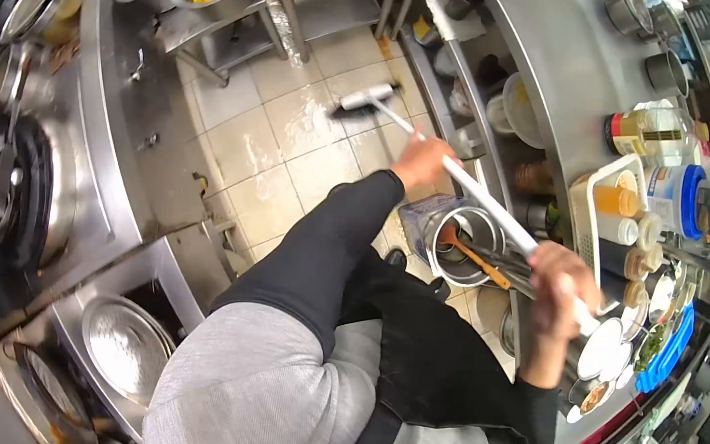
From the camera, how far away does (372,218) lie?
405 mm

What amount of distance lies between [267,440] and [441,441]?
13.6 centimetres

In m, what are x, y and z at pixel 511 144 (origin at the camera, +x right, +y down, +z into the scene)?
(0.460, -0.237, 0.775)

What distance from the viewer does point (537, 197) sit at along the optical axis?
3.139ft

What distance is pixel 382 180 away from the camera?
450mm

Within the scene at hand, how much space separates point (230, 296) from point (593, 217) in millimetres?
586

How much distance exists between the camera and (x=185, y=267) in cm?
61.8

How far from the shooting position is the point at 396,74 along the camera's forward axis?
1.281 meters

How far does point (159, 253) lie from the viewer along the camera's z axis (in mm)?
579

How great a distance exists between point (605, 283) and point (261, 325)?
649mm

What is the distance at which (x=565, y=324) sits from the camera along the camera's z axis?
0.722 feet

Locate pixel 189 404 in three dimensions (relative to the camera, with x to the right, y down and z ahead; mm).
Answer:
(-79, 86, 106)

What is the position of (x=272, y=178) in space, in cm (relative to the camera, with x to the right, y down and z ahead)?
(-38.0, -20.6, 133.9)

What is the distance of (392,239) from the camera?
138.9 cm

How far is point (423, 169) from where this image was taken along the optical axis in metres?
0.502
